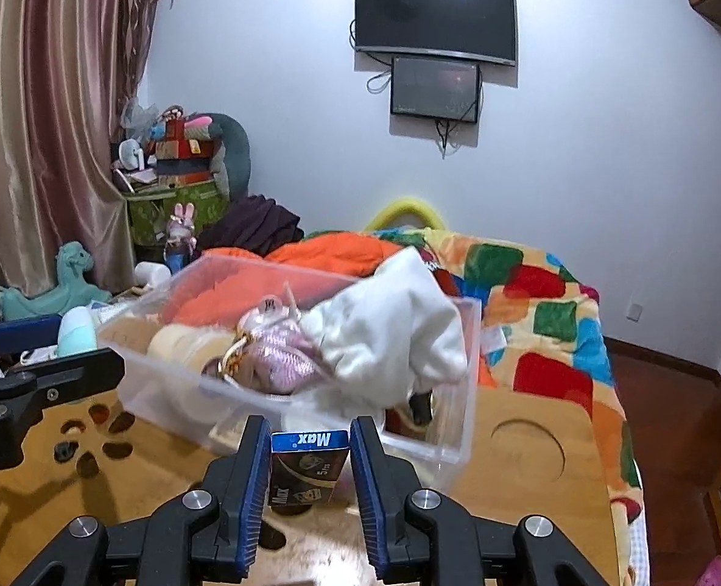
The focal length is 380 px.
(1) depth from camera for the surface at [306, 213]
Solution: 1.96 meters
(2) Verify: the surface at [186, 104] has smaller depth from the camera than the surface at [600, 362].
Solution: no
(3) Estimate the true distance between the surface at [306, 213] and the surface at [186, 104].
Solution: 1.00 meters
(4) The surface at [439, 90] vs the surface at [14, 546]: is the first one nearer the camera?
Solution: no
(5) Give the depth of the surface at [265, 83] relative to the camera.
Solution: 1.72 meters
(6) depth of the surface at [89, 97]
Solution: 1.39 meters
